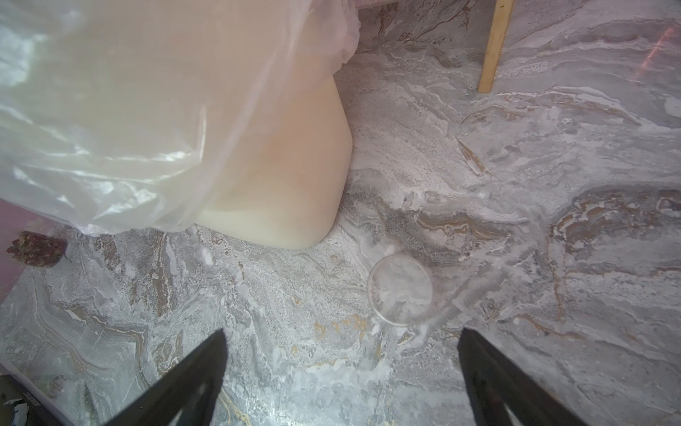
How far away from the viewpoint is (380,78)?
1.214 feet

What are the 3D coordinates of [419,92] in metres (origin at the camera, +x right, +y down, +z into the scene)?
(0.111, -0.152, 0.336)

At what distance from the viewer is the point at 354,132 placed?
1.135 ft

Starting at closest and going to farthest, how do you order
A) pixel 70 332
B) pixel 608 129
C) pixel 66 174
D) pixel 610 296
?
pixel 66 174, pixel 610 296, pixel 608 129, pixel 70 332

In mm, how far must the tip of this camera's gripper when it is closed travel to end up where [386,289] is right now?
167

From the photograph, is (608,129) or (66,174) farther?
(608,129)

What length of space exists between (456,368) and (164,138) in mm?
257

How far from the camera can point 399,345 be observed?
230mm

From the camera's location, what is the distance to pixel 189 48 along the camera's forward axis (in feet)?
0.229

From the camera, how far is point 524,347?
7.92 inches

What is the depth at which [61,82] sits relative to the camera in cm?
6.0

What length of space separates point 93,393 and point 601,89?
2.328 feet

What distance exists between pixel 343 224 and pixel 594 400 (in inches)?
9.78

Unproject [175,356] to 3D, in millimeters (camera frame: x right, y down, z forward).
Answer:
(-209, 173, 300)

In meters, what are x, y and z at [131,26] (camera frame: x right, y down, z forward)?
(-0.054, -0.044, 0.061)

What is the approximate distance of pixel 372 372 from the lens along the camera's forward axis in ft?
0.748

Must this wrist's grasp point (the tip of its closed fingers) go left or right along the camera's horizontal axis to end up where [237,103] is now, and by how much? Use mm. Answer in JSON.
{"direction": "left", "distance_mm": 38}

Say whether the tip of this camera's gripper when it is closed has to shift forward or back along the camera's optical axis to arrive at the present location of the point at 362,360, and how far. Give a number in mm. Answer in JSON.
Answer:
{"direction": "forward", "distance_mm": 140}

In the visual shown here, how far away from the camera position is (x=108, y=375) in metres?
0.321

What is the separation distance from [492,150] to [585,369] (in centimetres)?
20.0

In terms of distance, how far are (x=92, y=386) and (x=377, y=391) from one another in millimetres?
388

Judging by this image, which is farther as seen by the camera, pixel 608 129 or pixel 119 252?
pixel 119 252

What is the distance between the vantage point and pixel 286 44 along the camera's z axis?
0.322ft

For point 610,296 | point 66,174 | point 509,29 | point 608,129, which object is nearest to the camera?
point 66,174

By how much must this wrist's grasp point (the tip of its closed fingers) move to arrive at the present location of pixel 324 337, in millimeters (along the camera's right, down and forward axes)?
(-18, 77, 159)

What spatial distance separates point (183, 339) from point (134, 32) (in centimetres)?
34.8

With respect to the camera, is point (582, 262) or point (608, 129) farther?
point (608, 129)
